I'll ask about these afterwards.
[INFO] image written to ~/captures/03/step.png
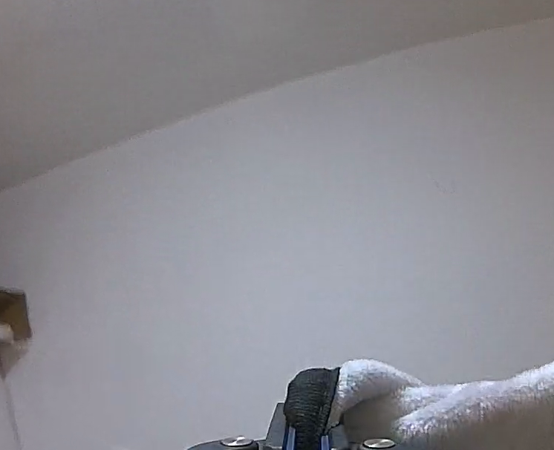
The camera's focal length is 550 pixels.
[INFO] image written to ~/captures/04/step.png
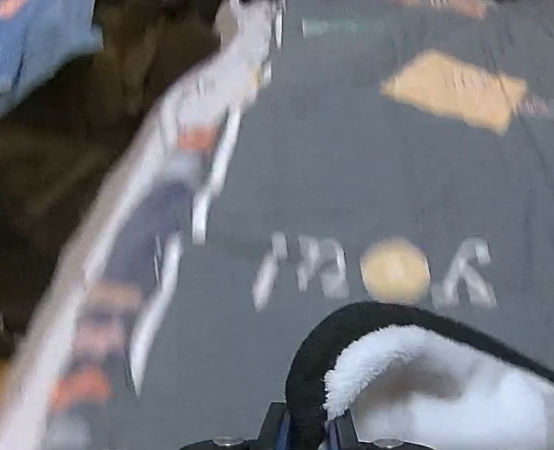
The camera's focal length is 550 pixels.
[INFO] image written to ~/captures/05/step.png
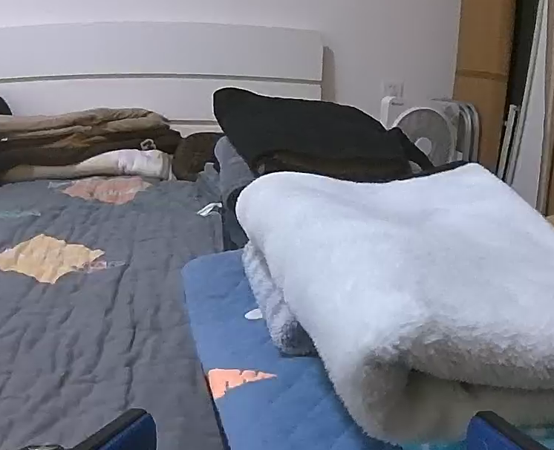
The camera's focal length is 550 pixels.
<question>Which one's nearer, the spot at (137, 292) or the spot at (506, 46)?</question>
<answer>The spot at (137, 292).</answer>
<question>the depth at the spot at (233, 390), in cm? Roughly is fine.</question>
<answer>About 34 centimetres.</answer>
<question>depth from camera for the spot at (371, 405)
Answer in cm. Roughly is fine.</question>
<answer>About 18 centimetres.</answer>
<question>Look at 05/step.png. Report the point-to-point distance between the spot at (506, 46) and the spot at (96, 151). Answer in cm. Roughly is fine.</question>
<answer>About 135 centimetres.</answer>
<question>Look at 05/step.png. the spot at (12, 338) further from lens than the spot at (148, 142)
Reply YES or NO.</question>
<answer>NO.</answer>
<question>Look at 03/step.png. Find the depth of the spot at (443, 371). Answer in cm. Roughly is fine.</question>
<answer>About 187 centimetres.</answer>
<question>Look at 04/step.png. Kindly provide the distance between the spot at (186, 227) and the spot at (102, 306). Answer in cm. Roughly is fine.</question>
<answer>About 12 centimetres.</answer>
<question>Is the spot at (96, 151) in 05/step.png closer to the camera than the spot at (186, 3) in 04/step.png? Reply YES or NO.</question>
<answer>NO.</answer>
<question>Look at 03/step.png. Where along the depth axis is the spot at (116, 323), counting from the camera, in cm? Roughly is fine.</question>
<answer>About 218 centimetres.</answer>
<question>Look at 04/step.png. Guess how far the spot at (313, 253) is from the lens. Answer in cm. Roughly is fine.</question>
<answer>About 48 centimetres.</answer>
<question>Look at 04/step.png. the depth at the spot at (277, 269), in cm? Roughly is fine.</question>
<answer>About 47 centimetres.</answer>
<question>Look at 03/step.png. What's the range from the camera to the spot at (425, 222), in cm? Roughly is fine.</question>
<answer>About 202 centimetres.</answer>
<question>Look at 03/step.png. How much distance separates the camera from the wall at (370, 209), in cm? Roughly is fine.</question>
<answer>About 208 centimetres.</answer>
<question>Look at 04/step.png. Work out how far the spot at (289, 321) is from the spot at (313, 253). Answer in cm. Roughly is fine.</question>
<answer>About 8 centimetres.</answer>
